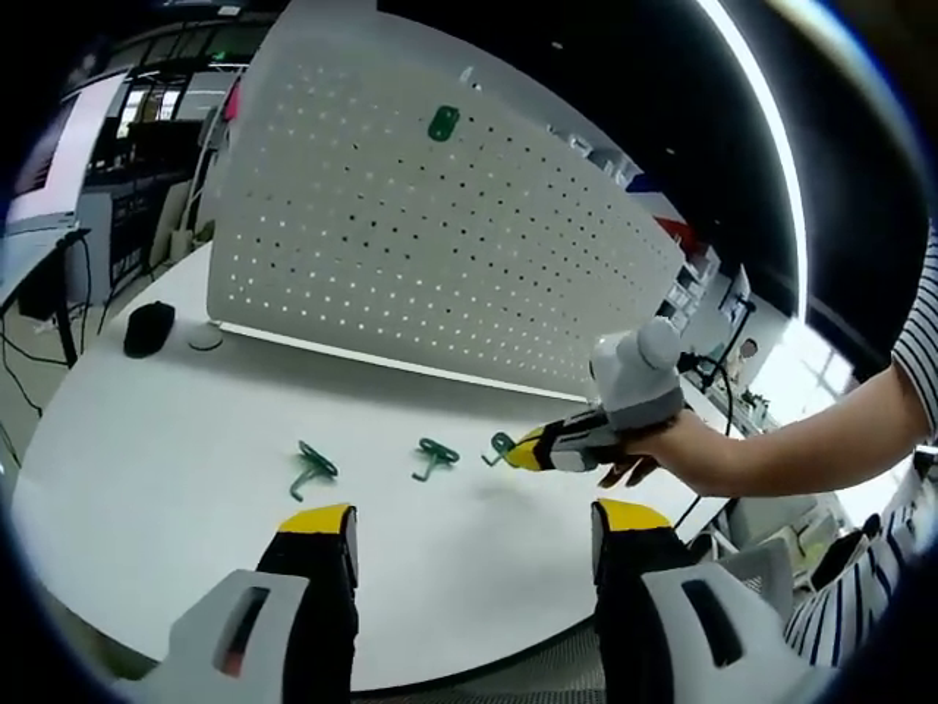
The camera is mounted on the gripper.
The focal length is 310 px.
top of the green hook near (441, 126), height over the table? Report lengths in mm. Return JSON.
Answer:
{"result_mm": 333}
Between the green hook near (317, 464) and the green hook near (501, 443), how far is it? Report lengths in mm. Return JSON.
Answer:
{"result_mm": 187}
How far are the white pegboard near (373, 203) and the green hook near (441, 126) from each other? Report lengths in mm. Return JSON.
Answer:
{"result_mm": 115}
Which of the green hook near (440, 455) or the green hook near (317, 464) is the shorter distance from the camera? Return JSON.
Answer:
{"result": "green hook near (317, 464)"}
